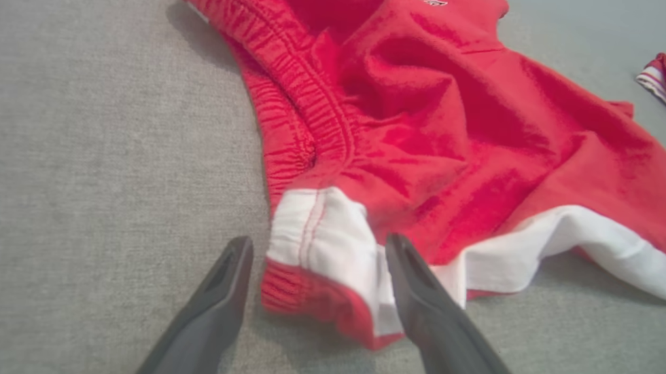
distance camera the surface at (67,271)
about 9.8 cm

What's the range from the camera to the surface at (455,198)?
about 14.6 cm

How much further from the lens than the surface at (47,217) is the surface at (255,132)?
about 4.5 cm

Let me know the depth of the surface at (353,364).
about 11.1 cm

